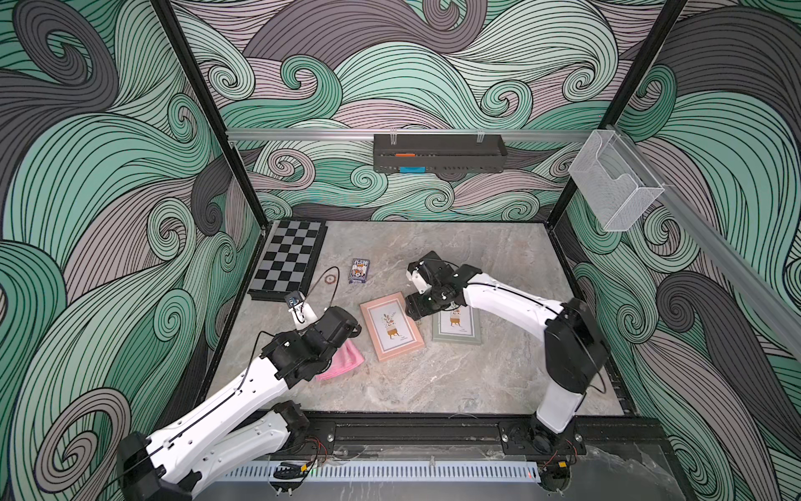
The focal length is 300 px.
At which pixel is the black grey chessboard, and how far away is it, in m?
(291, 246), 1.110 m
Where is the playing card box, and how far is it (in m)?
(358, 274), 1.051 m
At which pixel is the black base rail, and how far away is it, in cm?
(323, 435), 74.6 cm
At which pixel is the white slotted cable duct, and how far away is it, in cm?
(251, 473), 70.7 cm
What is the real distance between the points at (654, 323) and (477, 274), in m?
0.555
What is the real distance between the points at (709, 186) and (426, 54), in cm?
72.5
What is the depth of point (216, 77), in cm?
85.7
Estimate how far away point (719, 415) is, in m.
0.636
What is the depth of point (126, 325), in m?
0.635
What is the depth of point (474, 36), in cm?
78.5
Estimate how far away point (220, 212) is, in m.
0.985
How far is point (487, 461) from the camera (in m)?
0.721
